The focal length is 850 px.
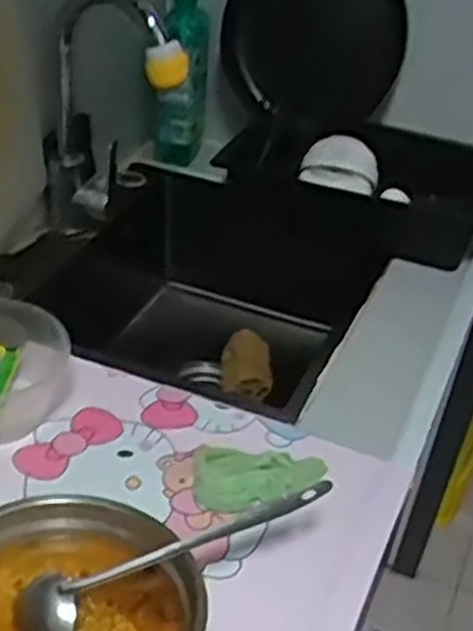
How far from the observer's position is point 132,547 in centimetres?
65.8

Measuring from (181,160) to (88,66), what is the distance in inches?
8.91

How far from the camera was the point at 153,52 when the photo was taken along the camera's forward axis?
3.112ft

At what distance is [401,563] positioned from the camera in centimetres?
173.8

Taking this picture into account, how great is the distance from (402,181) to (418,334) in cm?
22.1

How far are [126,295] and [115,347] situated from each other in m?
0.100

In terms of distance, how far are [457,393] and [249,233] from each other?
44.5 cm

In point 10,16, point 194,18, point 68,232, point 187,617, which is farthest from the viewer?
point 194,18

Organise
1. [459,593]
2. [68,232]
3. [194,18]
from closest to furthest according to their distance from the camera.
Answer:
[68,232] < [194,18] < [459,593]

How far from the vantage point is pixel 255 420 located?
86.3cm

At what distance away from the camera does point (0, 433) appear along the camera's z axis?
843 millimetres

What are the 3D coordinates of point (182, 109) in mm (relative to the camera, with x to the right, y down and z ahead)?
(-79, -291, 1285)

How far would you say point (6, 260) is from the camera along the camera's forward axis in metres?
1.125

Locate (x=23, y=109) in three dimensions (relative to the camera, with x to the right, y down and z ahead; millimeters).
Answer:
(-244, -231, 1009)

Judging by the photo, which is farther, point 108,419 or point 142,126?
point 142,126

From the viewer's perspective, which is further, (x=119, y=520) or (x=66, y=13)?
(x=66, y=13)

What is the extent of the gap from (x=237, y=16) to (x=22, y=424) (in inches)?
27.72

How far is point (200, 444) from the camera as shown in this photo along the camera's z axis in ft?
2.695

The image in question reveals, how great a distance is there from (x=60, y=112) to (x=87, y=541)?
58.1cm

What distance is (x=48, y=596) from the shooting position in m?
0.604

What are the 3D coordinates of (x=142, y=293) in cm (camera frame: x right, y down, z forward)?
(-15.3, -3.3, 139.4)

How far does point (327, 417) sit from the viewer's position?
4.950 feet

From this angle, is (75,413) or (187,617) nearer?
(187,617)
